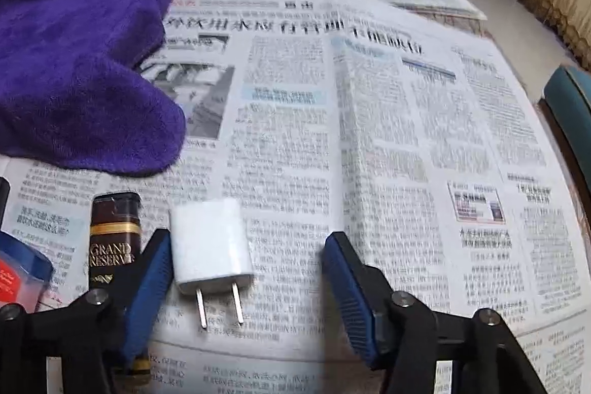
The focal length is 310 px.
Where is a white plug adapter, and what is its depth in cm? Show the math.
Pixel: (208, 236)
Opposite edges: (173, 269), (250, 259)
Apparent size = √((250 - 173)² + (269 - 259)²) = 78 px
True size ≈ 2.6 cm
Depth = focal length × true size / apparent size = 310 × 2.6 / 78 = 10.3 cm
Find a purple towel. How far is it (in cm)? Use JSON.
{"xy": [28, 66], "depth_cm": 19.1}
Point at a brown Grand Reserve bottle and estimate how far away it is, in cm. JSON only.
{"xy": [115, 242], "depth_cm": 11.3}
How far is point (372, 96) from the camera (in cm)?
17.3
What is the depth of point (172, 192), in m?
0.14
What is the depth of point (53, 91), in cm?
12.5
